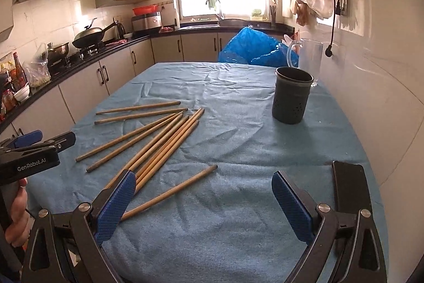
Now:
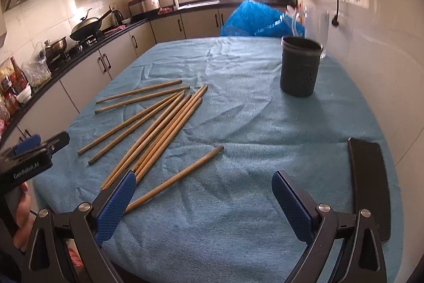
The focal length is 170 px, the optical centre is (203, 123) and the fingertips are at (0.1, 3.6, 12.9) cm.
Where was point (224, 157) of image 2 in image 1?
[217, 175]
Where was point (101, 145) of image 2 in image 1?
[100, 155]
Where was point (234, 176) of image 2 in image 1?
[227, 191]
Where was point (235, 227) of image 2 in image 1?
[227, 236]
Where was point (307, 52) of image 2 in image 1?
[298, 83]
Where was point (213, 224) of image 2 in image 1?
[206, 233]
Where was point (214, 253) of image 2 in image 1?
[207, 258]
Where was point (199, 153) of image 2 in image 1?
[195, 170]
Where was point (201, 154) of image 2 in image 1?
[197, 171]
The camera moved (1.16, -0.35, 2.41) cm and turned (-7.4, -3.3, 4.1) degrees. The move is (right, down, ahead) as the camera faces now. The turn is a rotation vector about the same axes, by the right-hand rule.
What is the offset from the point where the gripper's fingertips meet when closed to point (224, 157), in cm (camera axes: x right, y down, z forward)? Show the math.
In image 1: (217, 175)
Lens distortion: small
With the camera's turn undone = (217, 175) rotated by (7.4, 3.3, -4.1) degrees = (229, 151)
Parallax in y = 151 - 157 = -6 px, too small to triangulate
Estimated depth ≈ 22.1 cm
Right of the camera ≈ 2.7 cm
Down from the camera ≈ 4.6 cm
From the fingertips = (right, down, depth) - fingertips = (2.7, 4.6, 22.1) - (0.1, 3.6, 12.9) = (2.6, 1.0, 9.2) cm
Is that point where the fingertips would close? no
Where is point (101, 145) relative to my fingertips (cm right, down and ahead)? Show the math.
In image 1: (100, 155)
Lens distortion: noticeable, but triangulation still works here
With the camera's turn undone = (100, 155) rotated by (7.4, 3.3, -4.1) degrees = (116, 139)
Parallax in x = 116 - 101 = 15 px
Pixels from centre = 116 - 203 = -87 px
Depth = (focal length * move right - pixels from centre * move ahead) / parallax = (170 * 1.16 - (-87) * 2.41) / 15 = (197.2 - (-209.67)) / 15 = 406.87 / 15 = 27.1 cm
Right of the camera ≈ -18.9 cm
Down from the camera ≈ 4.2 cm
From the fingertips = (right, down, depth) - fingertips = (-18.9, 4.2, 27.1) - (0.1, 3.6, 12.9) = (-19.0, 0.6, 14.2) cm
Is that point where the fingertips would close? no
